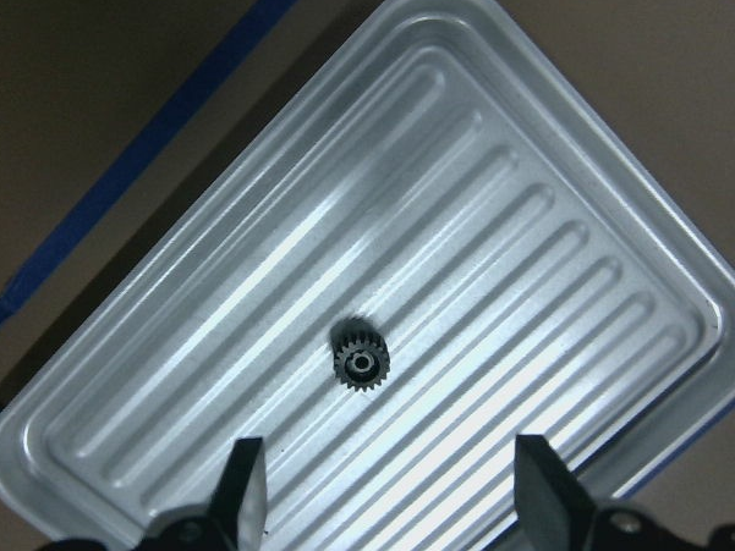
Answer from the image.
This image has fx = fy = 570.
Measured at the fingertips, my distance to the silver ridged tray at (526, 149) is 12 cm.
Measured at the fingertips, my distance to the small dark bearing gear at (358, 363) is 7 cm.
